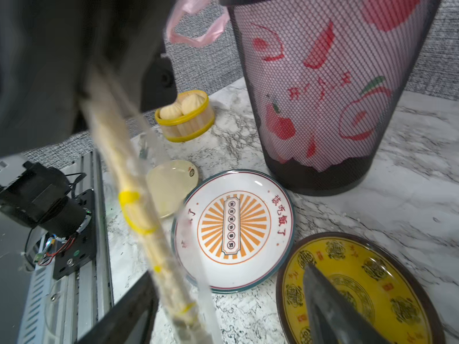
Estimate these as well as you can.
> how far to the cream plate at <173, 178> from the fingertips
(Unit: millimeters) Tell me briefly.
The cream plate at <173, 178> is 375 millimetres away.
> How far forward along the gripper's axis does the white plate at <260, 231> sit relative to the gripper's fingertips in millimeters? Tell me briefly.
That'd be 166 millimetres.
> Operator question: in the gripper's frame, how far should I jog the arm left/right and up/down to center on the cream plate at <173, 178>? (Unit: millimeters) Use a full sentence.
The gripper should go 139 millimetres to the left and 131 millimetres down.
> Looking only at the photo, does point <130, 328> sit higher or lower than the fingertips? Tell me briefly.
Point <130, 328> is lower in the photo.
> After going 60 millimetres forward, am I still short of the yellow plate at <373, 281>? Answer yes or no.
Yes
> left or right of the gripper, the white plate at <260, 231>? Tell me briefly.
My answer: right.
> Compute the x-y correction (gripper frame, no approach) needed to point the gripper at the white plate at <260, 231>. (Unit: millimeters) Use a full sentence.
Move the gripper 43 millimetres to the right and 130 millimetres down.
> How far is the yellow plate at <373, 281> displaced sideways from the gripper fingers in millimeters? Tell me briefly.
About 165 millimetres to the right, I think.
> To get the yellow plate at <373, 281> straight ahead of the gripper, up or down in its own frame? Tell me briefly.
You'd move down.
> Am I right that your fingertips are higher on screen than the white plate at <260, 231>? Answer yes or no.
No.
